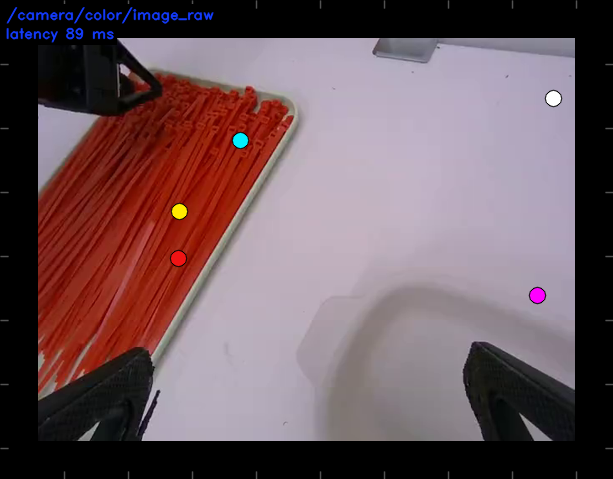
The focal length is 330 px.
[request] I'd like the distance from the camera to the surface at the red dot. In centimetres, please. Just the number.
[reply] 31
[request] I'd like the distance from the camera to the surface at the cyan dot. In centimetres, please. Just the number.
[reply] 35
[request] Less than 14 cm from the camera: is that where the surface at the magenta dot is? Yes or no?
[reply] no
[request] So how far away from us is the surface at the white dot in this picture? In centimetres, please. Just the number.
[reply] 30
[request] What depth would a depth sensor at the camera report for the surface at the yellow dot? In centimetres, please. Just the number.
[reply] 33
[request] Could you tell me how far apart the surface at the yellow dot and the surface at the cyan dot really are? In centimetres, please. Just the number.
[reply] 10
